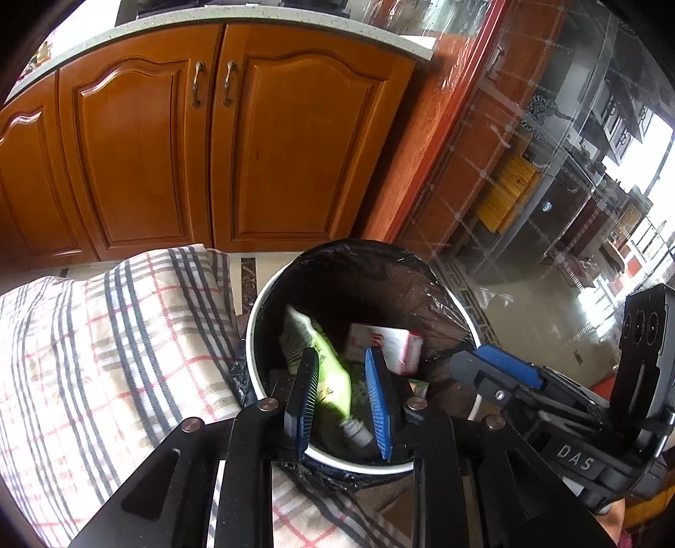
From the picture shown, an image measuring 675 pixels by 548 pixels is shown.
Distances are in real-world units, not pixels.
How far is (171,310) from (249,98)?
474 millimetres

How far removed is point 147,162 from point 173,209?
0.509 ft

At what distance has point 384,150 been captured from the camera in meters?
0.653

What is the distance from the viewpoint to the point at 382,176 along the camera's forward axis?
0.720 metres

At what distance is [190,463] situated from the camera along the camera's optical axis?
48 millimetres

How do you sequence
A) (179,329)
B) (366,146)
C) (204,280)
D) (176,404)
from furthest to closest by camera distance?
(366,146), (204,280), (179,329), (176,404)

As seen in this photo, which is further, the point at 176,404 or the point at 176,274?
the point at 176,274

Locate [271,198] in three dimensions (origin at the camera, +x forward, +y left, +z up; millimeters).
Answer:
(647, 185, 234)

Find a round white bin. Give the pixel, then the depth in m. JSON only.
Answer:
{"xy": [257, 336], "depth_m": 0.175}

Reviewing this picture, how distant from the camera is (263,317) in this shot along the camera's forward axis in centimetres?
18.5

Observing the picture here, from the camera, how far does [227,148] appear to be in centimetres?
49.2

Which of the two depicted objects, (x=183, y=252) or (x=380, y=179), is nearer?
(x=183, y=252)

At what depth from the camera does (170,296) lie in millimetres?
199

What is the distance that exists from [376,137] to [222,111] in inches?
14.68

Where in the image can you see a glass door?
[548,189]

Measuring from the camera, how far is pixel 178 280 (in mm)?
221

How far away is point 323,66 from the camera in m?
0.400

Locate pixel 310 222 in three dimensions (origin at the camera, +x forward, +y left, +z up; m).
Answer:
(0.751, 0.094, 0.191)

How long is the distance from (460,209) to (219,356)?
497mm

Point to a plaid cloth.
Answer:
(105, 358)
